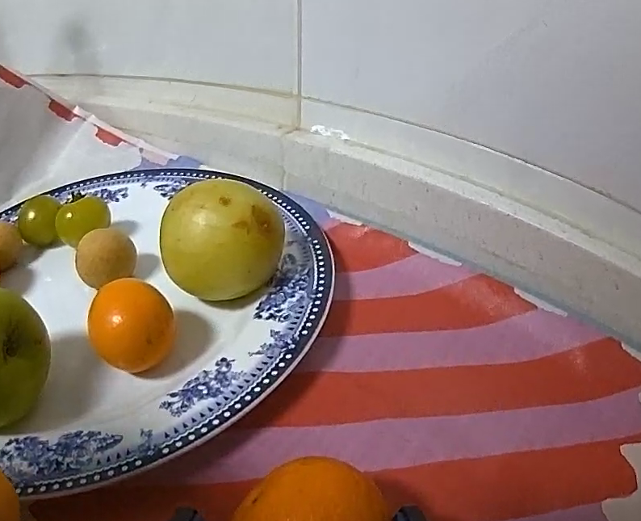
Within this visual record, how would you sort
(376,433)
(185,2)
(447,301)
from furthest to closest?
(185,2), (447,301), (376,433)

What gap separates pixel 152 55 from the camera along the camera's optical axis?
31.1 cm

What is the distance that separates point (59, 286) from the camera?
0.214 meters

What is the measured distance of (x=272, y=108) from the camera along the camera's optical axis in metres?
0.270

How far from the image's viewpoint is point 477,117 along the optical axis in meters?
0.202

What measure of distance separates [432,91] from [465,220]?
59 millimetres

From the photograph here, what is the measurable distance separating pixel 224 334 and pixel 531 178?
140 mm

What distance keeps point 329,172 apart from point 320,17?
0.080 m

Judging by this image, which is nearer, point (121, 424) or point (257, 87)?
point (121, 424)

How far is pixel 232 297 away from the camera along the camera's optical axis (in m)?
0.191

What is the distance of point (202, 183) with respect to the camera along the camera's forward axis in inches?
7.37

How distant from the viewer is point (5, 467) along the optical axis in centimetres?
12.0

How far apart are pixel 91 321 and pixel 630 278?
8.00 inches

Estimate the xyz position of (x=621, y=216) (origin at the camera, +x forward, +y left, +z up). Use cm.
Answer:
(17.6, -12.0, 2.5)

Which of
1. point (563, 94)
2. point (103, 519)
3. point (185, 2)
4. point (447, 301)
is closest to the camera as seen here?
point (103, 519)

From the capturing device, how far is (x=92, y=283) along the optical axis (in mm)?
204

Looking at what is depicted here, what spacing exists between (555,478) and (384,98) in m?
0.177

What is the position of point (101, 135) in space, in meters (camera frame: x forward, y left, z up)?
(0.333, 0.156, 0.099)

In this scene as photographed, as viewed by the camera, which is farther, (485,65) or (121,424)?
(485,65)

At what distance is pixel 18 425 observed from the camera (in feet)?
0.457

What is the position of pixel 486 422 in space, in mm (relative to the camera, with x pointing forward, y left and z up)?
(156, -57, -53)

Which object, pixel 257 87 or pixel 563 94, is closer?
pixel 563 94

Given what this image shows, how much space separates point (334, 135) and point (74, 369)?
6.54 inches
